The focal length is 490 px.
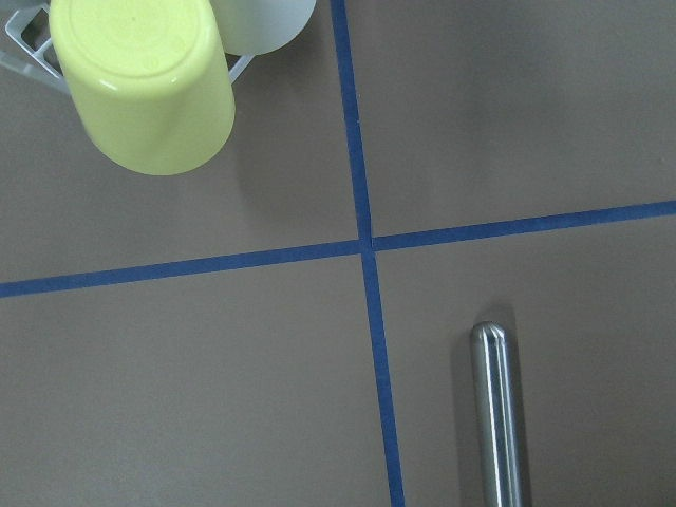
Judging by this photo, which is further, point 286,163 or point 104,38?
point 286,163

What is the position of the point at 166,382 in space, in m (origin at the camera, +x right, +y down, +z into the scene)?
(-0.120, 0.088, 0.343)

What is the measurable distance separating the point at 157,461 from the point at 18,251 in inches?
6.85

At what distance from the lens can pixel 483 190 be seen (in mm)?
334

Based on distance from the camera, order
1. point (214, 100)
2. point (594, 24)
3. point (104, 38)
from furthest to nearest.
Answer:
point (594, 24) > point (214, 100) > point (104, 38)

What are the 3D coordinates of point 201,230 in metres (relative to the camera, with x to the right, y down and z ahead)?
(-0.093, -0.017, 0.335)

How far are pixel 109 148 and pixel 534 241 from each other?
26.7cm

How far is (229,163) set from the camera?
33.1 centimetres

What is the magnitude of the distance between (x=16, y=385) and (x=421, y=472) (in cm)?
29.2

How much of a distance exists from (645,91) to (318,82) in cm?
22.1

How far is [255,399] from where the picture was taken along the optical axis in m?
0.344

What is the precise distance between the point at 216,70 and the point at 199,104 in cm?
1.5

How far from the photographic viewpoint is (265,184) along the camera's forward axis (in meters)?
0.333

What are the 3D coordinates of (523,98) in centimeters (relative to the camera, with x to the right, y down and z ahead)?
(12.4, -10.6, 32.9)

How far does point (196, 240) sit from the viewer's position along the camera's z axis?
0.335 meters

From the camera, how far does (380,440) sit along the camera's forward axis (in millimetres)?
347

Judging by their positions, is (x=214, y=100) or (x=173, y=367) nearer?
(x=214, y=100)

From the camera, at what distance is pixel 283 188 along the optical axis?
13.10 inches

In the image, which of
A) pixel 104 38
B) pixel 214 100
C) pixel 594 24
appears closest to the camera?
pixel 104 38

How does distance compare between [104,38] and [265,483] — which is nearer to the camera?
[104,38]

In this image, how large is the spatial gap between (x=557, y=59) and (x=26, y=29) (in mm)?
350

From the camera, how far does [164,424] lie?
345mm

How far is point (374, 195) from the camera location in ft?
1.095
